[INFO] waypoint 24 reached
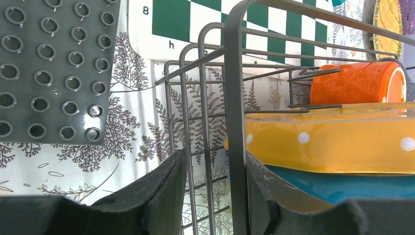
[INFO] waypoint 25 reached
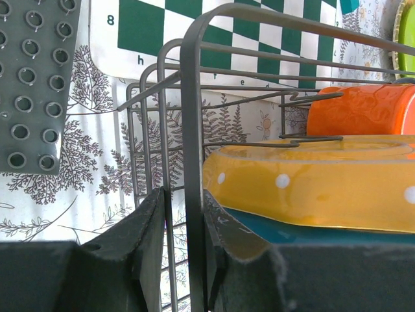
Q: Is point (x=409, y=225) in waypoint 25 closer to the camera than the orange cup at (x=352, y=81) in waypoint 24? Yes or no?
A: Yes.
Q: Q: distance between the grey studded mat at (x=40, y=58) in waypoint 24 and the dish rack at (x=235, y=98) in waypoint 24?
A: 4.8 inches.
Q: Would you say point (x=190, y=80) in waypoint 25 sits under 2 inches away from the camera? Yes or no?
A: No.
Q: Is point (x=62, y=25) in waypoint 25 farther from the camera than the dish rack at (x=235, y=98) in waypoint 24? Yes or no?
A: Yes.
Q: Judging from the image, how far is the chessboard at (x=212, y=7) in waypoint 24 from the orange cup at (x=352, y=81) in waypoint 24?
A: 7.3 inches.
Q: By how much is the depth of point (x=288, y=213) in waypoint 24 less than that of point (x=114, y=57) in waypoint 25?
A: 5.5 inches.
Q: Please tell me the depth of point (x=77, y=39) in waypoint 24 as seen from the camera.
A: 6.5 inches.
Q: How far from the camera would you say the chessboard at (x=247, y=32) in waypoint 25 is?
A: 10.8 inches.
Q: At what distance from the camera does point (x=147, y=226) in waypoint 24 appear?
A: 2.5 inches.
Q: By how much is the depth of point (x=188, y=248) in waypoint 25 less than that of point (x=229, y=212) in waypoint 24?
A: 6.1 inches.
